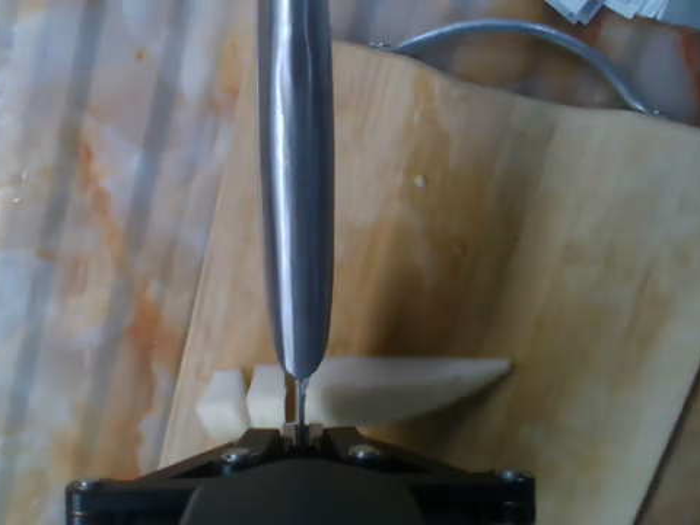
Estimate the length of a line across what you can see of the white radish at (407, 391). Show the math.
True size ~ 2.8 cm
Opposite edges: (407, 358), (407, 417)
Size in the image = 417 - 358 = 59 px
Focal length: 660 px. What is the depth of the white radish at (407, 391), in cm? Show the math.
Depth = focal length * true size / size in the image = 660 * 2.8 / 59 = 31.3 cm
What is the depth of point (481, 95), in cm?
28.8
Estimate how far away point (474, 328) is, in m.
0.312
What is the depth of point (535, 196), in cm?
29.6
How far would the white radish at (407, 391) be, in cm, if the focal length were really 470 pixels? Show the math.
Depth = focal length * true size / size in the image = 470 * 2.8 / 59 = 22.3 cm
